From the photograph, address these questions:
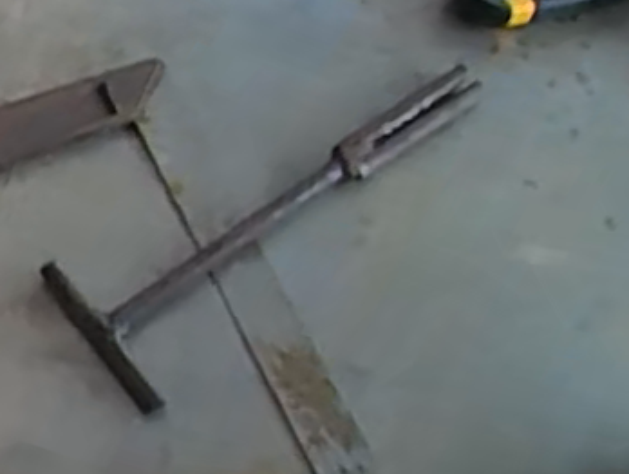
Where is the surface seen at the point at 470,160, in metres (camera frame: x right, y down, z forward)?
(0.075, -0.037, 0.565)

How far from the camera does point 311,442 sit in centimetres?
47.8

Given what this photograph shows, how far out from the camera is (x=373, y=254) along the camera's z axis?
53.4 cm

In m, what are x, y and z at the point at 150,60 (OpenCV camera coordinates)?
(-0.079, -0.085, 0.557)

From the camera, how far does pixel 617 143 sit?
1.915 ft

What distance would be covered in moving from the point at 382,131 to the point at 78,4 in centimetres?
16.4

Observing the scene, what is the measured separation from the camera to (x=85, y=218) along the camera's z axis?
20.03 inches

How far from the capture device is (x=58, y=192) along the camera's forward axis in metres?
0.519

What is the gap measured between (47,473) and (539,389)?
0.695 ft

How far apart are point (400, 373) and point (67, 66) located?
0.693 feet

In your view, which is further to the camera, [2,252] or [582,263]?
[582,263]

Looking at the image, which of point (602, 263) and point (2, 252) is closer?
point (2, 252)

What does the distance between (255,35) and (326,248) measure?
12.2cm

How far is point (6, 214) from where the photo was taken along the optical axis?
1.670 ft

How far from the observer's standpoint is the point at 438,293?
0.527 meters

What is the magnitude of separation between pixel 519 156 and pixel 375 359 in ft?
0.428

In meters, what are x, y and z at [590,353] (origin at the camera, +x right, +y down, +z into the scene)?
(0.122, 0.052, 0.528)

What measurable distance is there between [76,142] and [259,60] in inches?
4.00

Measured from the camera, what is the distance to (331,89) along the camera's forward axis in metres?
0.573

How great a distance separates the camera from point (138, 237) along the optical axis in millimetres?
508

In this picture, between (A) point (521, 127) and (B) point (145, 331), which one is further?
(A) point (521, 127)
